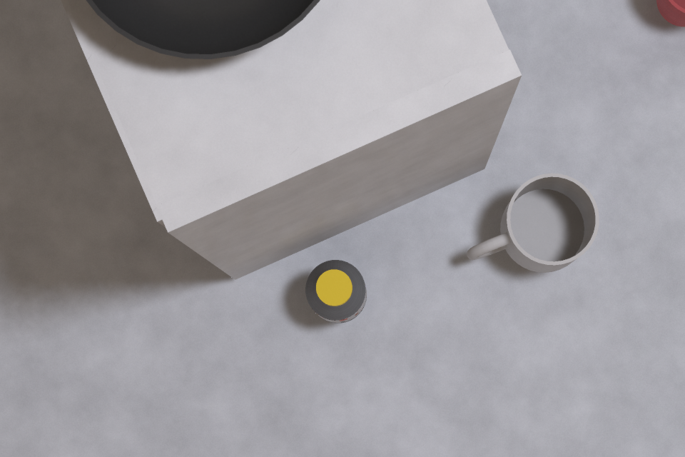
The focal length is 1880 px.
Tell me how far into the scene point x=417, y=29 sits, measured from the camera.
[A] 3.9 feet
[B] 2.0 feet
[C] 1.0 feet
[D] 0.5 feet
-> A
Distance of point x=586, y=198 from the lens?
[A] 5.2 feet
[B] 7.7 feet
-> A
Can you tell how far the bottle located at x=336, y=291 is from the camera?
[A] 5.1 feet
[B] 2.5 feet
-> A
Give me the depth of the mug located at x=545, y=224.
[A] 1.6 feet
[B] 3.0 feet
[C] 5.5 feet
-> C
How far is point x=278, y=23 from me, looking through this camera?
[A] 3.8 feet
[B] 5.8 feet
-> A
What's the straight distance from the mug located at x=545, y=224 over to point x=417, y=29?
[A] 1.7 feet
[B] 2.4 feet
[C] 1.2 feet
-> A
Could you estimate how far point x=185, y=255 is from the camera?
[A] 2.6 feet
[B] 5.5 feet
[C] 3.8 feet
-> B
